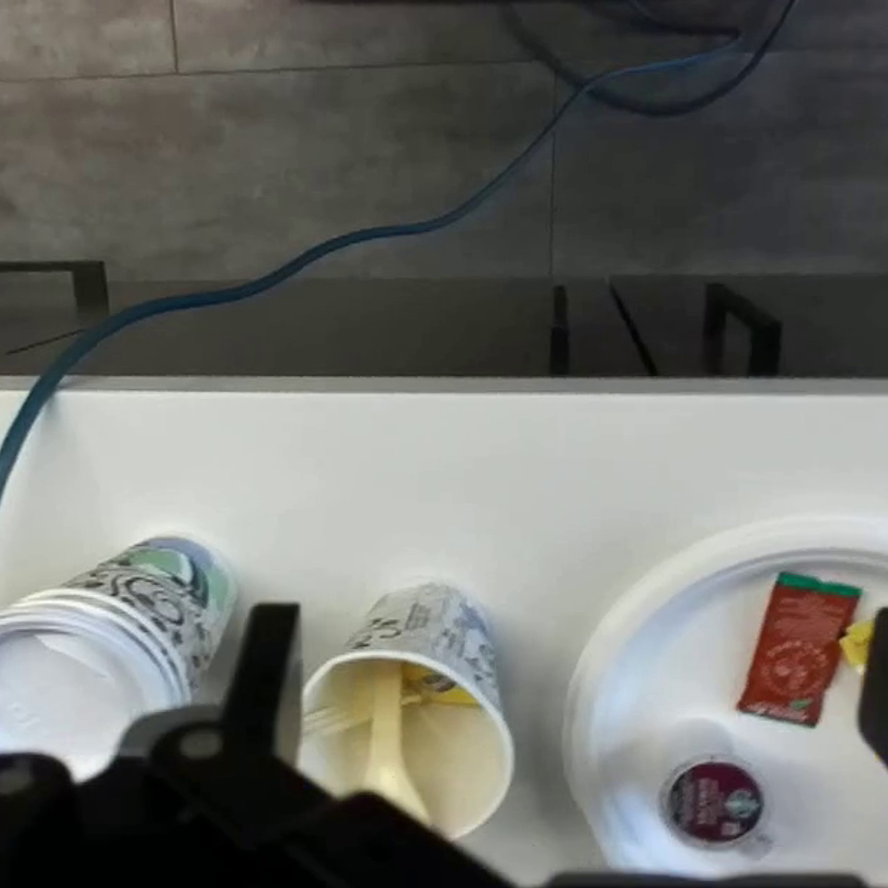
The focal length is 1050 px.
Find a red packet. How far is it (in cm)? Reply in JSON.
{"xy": [801, 651], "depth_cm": 47.2}
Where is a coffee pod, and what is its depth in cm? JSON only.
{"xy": [717, 800], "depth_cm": 45.5}
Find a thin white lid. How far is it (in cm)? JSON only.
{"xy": [57, 694], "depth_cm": 40.1}
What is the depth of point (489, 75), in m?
1.26
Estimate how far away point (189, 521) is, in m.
0.52
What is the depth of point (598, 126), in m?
1.25
